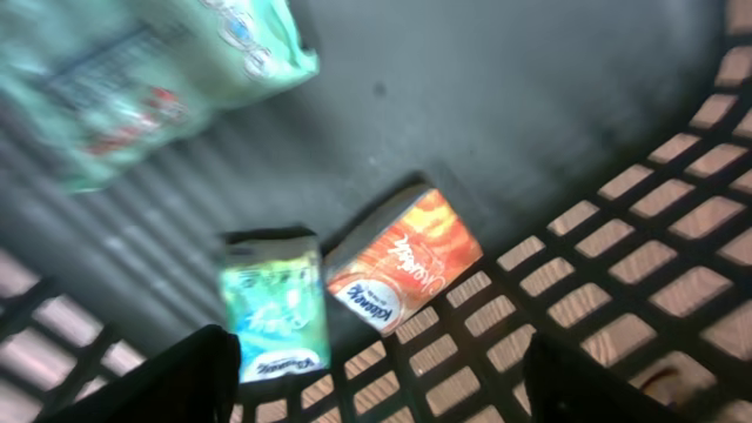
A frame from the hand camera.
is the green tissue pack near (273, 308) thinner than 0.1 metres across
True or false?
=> True.
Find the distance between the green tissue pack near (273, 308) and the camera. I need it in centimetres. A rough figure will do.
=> 19 centimetres.
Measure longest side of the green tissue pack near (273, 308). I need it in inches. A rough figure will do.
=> 3 inches.
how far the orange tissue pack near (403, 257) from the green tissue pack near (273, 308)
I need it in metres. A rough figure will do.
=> 0.07 metres.
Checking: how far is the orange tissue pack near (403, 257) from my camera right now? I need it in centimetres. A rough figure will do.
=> 20 centimetres.
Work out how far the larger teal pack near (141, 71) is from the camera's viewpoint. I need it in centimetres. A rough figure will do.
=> 14 centimetres.
